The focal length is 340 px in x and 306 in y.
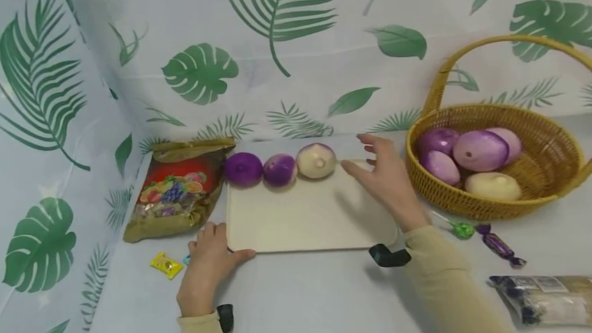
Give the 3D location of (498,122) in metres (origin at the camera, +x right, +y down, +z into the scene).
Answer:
(0.385, -0.095, 0.748)

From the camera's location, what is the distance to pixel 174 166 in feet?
2.28

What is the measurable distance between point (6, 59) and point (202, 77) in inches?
13.06

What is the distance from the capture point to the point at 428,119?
72.2 cm

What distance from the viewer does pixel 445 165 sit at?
25.31 inches

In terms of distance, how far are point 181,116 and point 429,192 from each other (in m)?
0.51

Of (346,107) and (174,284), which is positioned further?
(346,107)

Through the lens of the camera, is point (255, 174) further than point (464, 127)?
No

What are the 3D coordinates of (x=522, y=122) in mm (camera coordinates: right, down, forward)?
(409, -91, 720)

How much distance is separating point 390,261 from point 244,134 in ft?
1.44

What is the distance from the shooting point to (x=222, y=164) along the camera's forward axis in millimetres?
710

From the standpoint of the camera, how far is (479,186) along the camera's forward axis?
0.62 metres

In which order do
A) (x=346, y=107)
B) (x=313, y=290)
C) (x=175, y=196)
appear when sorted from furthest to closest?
(x=346, y=107) > (x=175, y=196) > (x=313, y=290)

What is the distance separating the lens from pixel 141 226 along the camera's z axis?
61.9cm

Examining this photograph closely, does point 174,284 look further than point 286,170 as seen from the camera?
No

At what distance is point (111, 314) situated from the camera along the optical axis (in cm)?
54.3

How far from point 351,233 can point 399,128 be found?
0.996 ft

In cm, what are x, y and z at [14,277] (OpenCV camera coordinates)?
(-33.3, 14.8, 34.5)

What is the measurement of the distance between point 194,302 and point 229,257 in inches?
3.97

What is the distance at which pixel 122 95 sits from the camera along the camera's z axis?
0.64 metres

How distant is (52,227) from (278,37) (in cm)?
47.6

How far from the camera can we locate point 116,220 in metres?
0.64

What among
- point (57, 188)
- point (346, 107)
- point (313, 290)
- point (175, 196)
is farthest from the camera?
point (346, 107)
